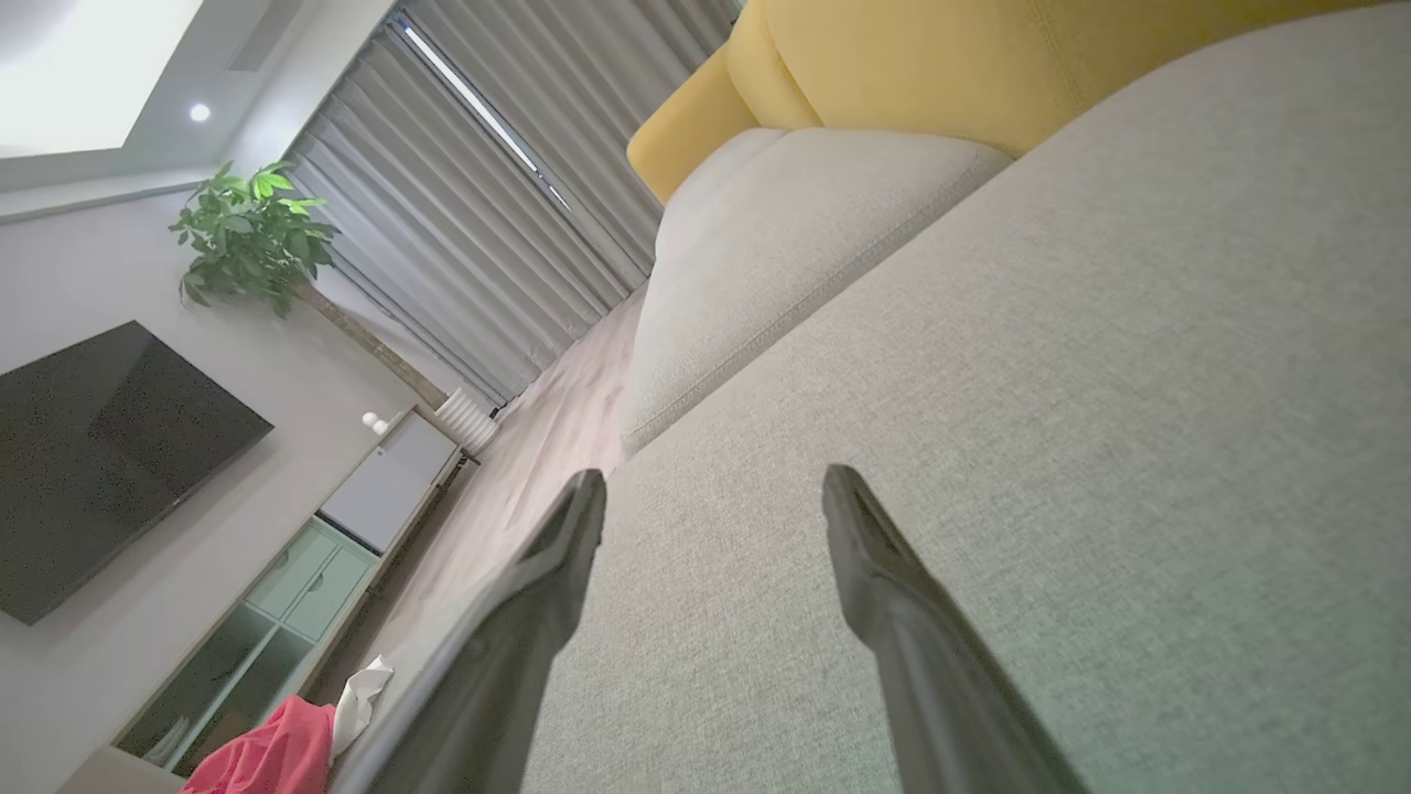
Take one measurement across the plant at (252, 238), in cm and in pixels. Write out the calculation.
True size: about 77.2 cm
Opposite edges: (197, 301), (295, 191)
Apparent size = sqrt((295 - 197)^2 + (301 - 191)^2) = 147 px
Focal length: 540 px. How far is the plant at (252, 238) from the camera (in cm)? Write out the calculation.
Distance = focal length * true size / apparent size = 540 * 77.2 / 147 = 283.6 cm
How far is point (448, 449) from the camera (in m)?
3.006
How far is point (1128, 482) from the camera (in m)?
0.169
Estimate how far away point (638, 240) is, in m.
3.579
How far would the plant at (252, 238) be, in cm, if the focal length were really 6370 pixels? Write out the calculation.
Distance = focal length * true size / apparent size = 6370 * 77.2 / 147 = 3345.3 cm
